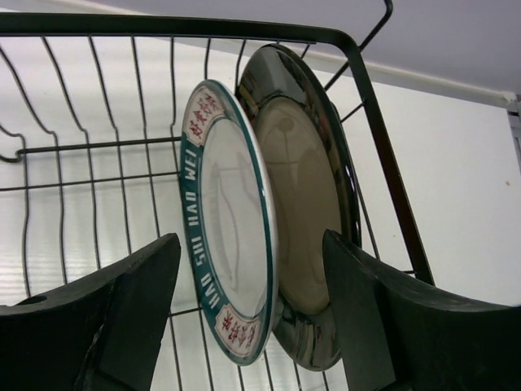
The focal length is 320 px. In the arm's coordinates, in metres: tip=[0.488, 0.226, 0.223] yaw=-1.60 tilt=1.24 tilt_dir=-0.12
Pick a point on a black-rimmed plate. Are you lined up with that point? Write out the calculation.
Black-rimmed plate: pixel (281, 95)
Spot straight below the gripper: (215, 274)
Error right in the image ≈ 0.022 m
Error up in the image ≈ 0.096 m
Image right, in the arm's axes = (cos(yaw), sin(yaw)) = (cos(-1.60), sin(-1.60)) = (-0.029, -1.000)
Image up, in the arm's axes = (-sin(yaw), cos(yaw)) = (1.000, -0.029)
Move = error right × image right + error up × image up = 0.022 × (-0.029, -1.000) + 0.096 × (1.000, -0.029) = (0.095, -0.025) m
Goal = tip + move = (0.488, 0.226) + (0.095, -0.025) = (0.583, 0.201) m
Distance to move = √(0.095² + (-0.025)²) = 0.098 m
Lined up (within 0.02 m)? 0.098 ≥ 0.02, so no
